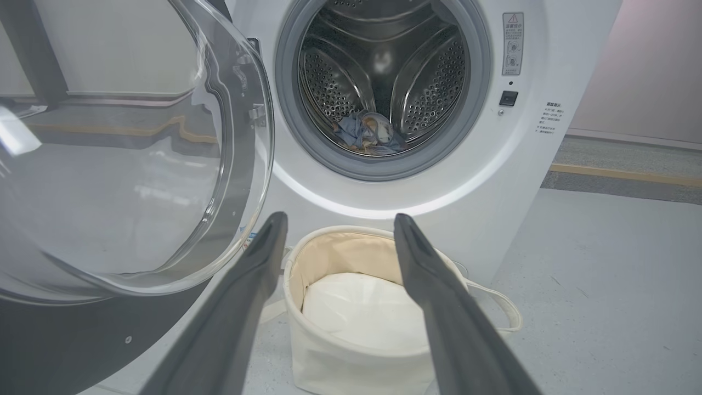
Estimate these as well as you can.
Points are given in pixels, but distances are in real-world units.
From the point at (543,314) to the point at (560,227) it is 39.4 centimetres.
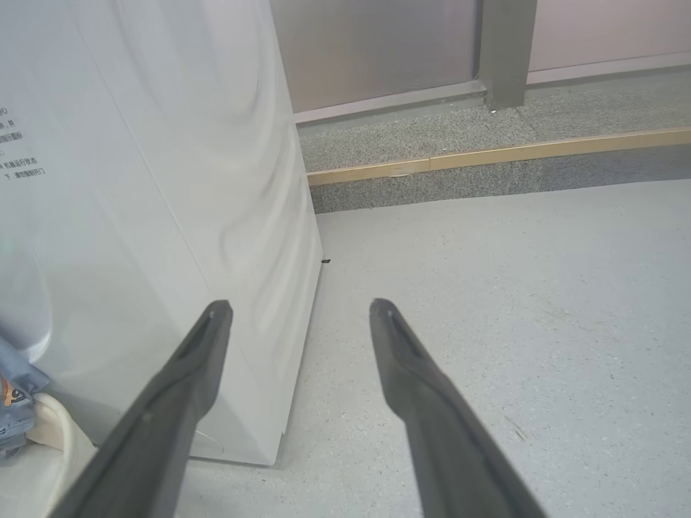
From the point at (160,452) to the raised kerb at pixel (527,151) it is 89.4 centimetres.
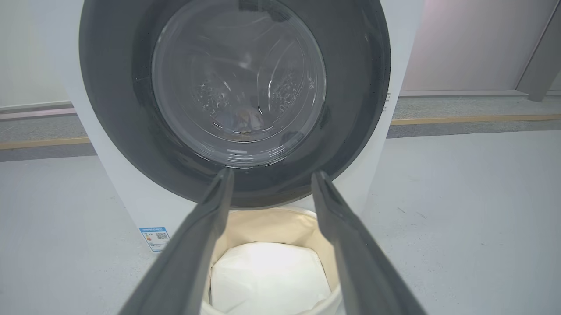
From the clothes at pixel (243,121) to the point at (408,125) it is 116.8 centimetres.
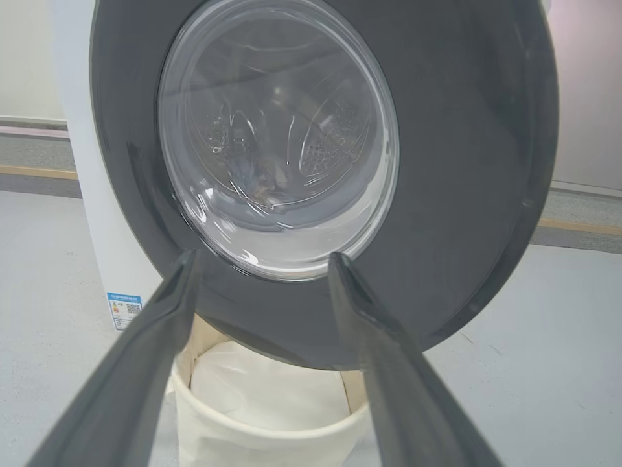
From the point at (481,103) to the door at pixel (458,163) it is 4.0 centimetres.
